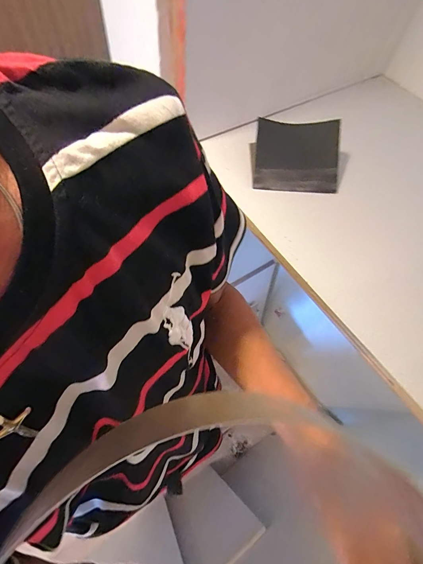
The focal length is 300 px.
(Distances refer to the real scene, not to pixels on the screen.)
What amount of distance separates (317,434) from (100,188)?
0.770ft

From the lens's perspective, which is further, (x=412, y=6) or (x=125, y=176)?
(x=412, y=6)

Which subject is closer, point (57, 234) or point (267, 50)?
point (57, 234)

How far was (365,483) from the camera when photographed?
202 millimetres

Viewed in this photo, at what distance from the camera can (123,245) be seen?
0.17m

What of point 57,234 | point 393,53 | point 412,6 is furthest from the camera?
point 393,53

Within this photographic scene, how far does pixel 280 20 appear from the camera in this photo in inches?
12.76

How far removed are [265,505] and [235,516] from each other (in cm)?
12.3

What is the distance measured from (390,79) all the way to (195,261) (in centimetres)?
72.5

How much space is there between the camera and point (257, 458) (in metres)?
1.17

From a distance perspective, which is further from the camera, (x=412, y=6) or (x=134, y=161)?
(x=412, y=6)

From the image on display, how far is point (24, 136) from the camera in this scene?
0.14 meters

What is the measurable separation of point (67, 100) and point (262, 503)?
1.28 metres

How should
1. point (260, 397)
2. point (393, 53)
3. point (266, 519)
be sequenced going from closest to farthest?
point (260, 397), point (393, 53), point (266, 519)

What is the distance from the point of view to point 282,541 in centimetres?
96.2

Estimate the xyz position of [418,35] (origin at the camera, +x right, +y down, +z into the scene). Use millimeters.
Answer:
(349, -416, 506)

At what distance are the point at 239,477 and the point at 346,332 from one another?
1.05m

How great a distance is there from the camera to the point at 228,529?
3.461ft

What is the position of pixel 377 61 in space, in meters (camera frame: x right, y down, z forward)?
(0.348, -0.464, 0.631)

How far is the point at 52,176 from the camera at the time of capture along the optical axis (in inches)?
5.53

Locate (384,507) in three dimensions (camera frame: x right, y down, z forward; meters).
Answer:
(0.109, 0.142, 0.189)

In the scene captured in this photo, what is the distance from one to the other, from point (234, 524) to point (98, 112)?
131.2 cm

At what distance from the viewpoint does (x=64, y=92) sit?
159mm
